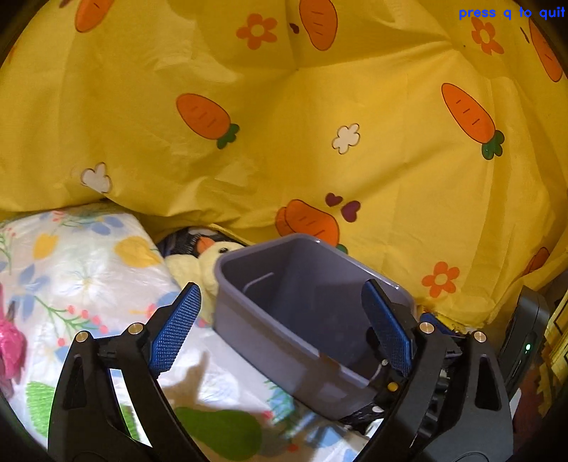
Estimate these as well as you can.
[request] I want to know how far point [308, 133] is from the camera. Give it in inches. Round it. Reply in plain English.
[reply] Estimated at 18 inches.
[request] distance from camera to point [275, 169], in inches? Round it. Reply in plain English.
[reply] Somewhere near 20 inches.
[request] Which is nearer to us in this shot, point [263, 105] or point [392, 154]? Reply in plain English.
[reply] Looks like point [392, 154].
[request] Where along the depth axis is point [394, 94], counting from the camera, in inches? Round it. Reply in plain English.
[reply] Around 13 inches.
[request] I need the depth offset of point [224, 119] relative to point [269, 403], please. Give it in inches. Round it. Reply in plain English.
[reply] Around 10 inches, I think.
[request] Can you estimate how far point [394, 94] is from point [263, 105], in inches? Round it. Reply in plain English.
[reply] 12 inches or so.
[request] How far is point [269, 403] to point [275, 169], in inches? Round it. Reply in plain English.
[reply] approx 18 inches
